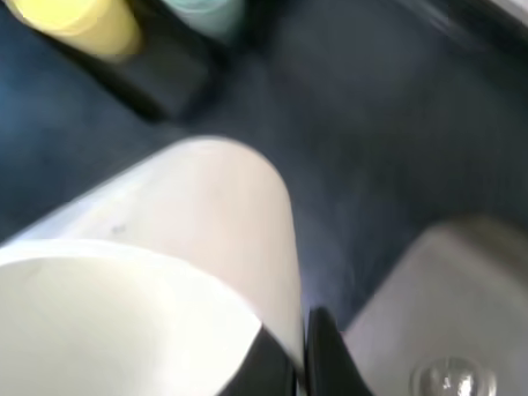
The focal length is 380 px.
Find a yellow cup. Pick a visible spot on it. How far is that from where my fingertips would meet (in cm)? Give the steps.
Where the fingertips would meet: pixel (300, 325), depth ~ 9.7 cm
Yellow cup: pixel (75, 9), depth ~ 29.2 cm
Ahead = object depth - fingertip depth = 29.2 - 9.7 = 19.5 cm
Right of the fingertips ~ -17.4 cm
Down from the fingertips ~ -17.6 cm
Distance = sqrt(ahead**2 + right**2 + down**2) = sqrt(19.5**2 + (-17.4)**2 + (-17.6)**2) = 31.5 cm
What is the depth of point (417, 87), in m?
0.36
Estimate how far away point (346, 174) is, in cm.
36.4
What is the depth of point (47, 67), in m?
0.38
